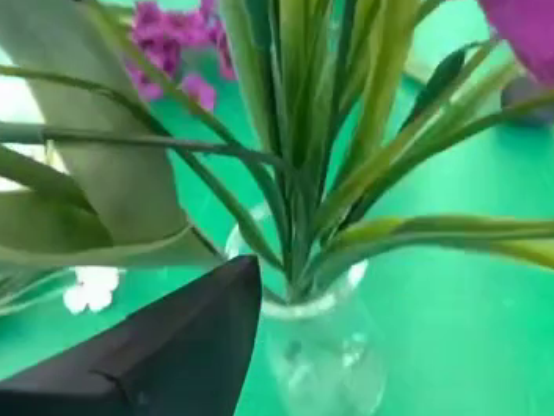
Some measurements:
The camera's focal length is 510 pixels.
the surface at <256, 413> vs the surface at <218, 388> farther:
the surface at <256, 413>
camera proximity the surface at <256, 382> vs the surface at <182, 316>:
the surface at <182, 316>
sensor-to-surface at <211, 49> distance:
45.3 cm
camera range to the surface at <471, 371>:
27.8 cm
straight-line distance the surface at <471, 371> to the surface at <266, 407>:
11.7 cm
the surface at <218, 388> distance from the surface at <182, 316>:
1.9 cm
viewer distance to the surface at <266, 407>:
28.8 cm
